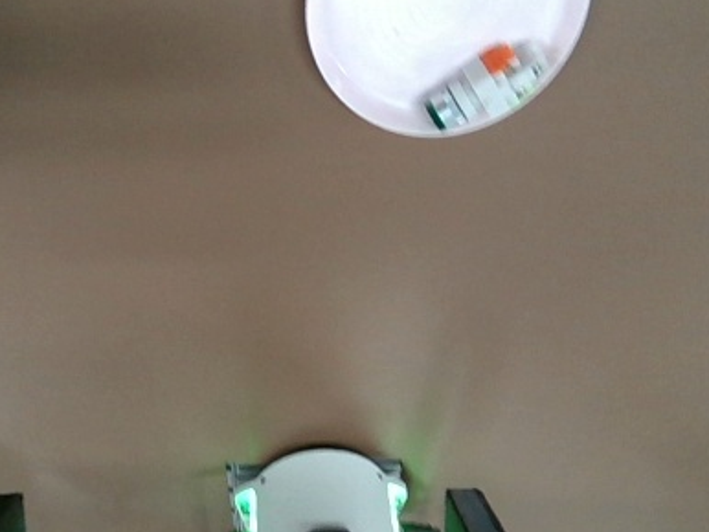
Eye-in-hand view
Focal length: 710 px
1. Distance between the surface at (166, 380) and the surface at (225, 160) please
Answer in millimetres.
247 mm
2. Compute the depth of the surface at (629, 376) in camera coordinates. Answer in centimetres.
73.8 cm
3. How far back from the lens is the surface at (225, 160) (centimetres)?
53.3 cm
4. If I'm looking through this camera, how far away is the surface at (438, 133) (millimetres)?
522 mm
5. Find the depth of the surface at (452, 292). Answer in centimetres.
64.2 cm
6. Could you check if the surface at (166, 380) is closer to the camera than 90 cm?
yes
